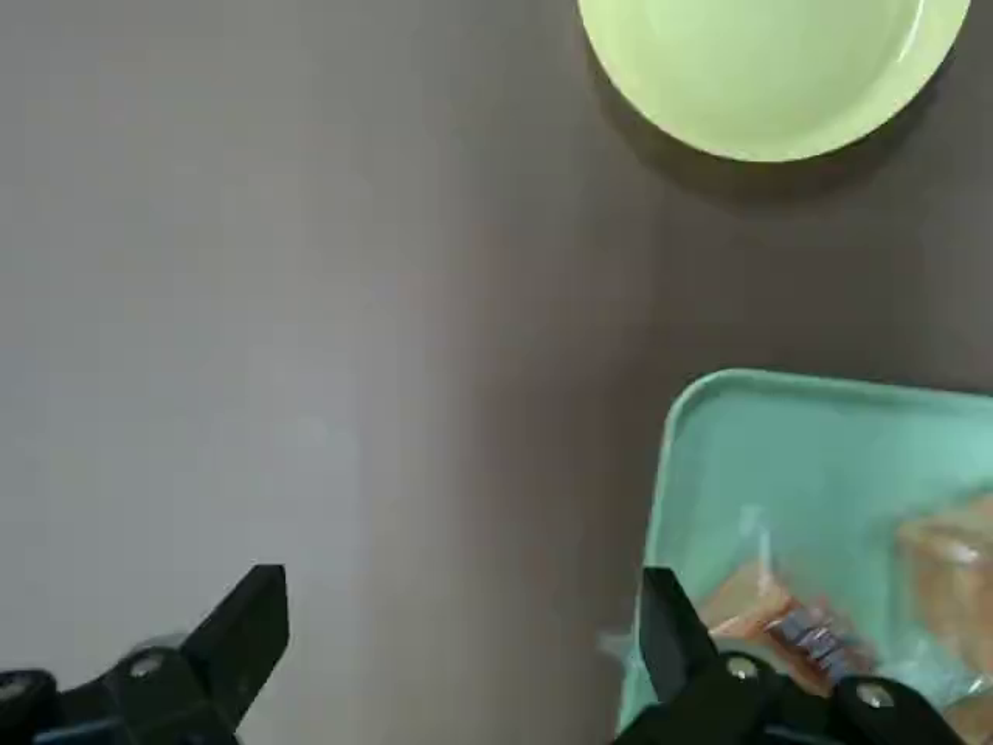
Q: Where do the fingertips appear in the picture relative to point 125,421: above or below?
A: Below.
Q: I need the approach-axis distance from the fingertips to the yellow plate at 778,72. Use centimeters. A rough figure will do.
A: Approximately 17 centimeters.
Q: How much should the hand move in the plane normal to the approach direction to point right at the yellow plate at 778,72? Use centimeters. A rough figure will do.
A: 14 centimeters to the right / 18 centimeters up.
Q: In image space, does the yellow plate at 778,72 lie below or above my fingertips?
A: Above.
